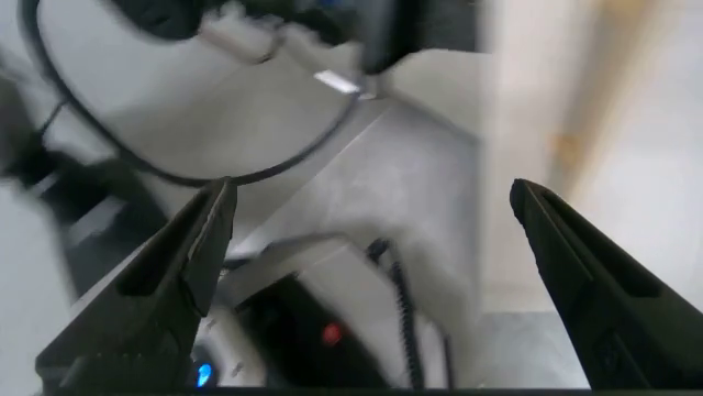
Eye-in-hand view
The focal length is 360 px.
Prompt: The spot at pixel 202,94 further away than the spot at pixel 277,200? Return a boolean.
Response: False

Prompt: Please give distance of the spot at pixel 202,94 from the spot at pixel 240,149.
Response: Approximately 0.152 m.

Prompt: What is the direct line distance between the spot at pixel 277,200 and the spot at pixel 212,352?
Response: Approximately 0.616 m.

Prompt: What distance is the spot at pixel 212,352 from the camera at?
Response: Approximately 0.378 m.

Prompt: Depth check: is the spot at pixel 240,149 in front of the spot at pixel 256,37 from the camera's point of view? Return a boolean.
Response: False

